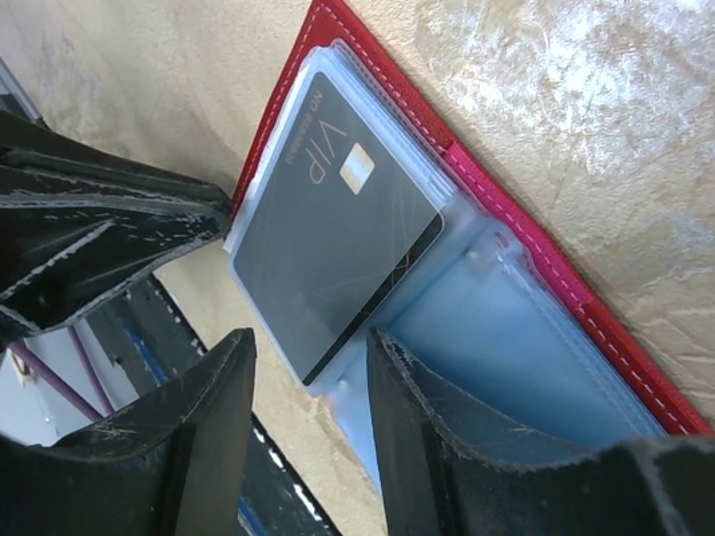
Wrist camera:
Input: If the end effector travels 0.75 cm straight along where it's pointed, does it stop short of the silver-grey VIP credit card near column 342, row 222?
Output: Yes
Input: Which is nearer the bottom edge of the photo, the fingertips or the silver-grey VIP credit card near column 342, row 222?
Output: The fingertips
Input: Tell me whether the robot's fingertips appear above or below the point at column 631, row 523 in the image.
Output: Above
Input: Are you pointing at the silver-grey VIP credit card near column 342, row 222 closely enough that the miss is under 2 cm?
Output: No
